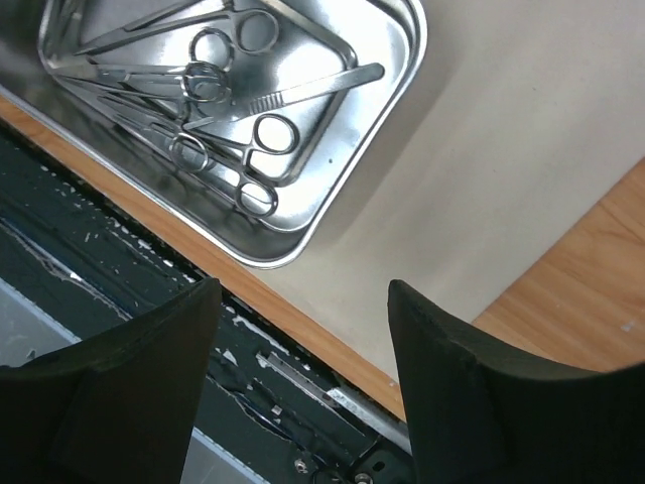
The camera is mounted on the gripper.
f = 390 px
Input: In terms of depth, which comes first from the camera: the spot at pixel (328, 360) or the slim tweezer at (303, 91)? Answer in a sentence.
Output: Of the spot at pixel (328, 360) and the slim tweezer at (303, 91), the camera is closer to the slim tweezer at (303, 91).
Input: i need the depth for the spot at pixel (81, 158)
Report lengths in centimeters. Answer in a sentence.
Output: Measured from the camera, the spot at pixel (81, 158) is 28.5 cm away.
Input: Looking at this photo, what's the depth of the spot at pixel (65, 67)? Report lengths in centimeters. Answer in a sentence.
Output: The distance from the camera to the spot at pixel (65, 67) is 26.1 cm.
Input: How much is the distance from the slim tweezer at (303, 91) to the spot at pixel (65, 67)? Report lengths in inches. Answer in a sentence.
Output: The vector from the slim tweezer at (303, 91) to the spot at pixel (65, 67) has a length of 6.6 in.
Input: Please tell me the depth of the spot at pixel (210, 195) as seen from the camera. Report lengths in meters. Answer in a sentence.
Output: The spot at pixel (210, 195) is at a depth of 0.260 m.
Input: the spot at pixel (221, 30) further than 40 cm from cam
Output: no
